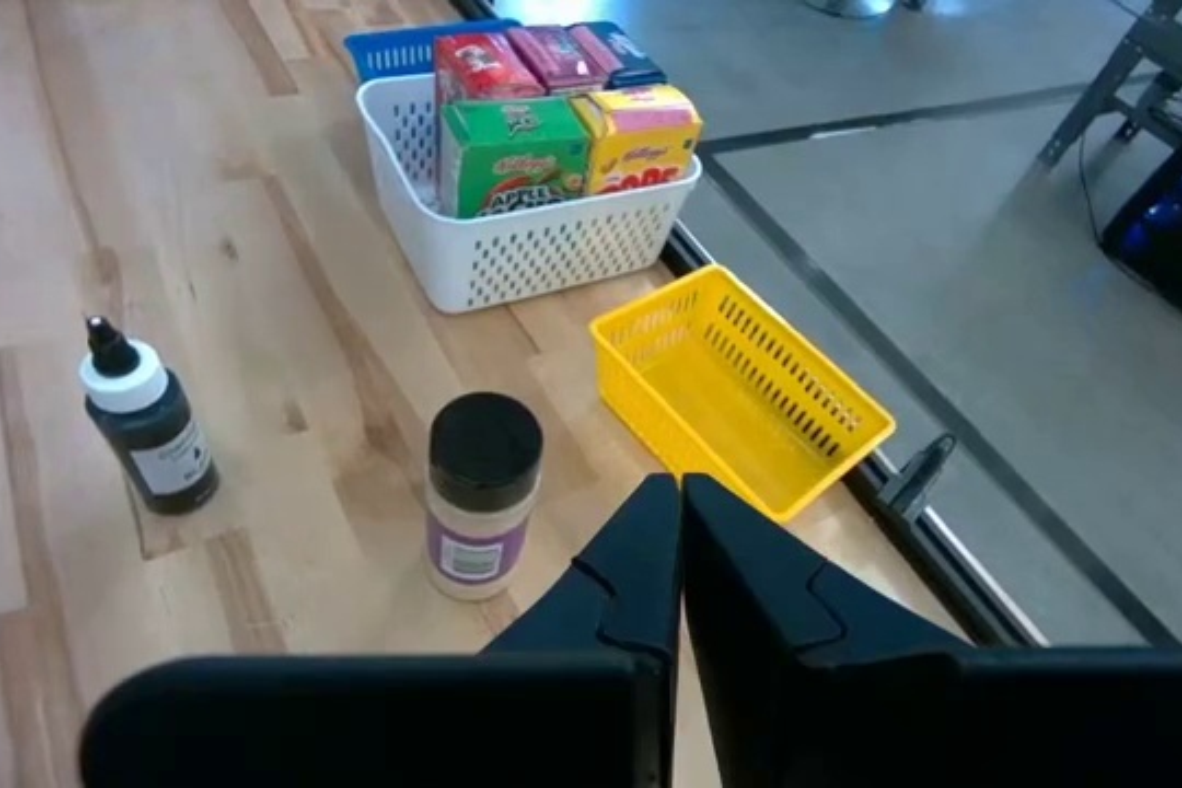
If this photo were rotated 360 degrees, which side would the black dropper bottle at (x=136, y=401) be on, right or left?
left
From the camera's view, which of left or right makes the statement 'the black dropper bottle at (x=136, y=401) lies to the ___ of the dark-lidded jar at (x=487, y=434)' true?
left
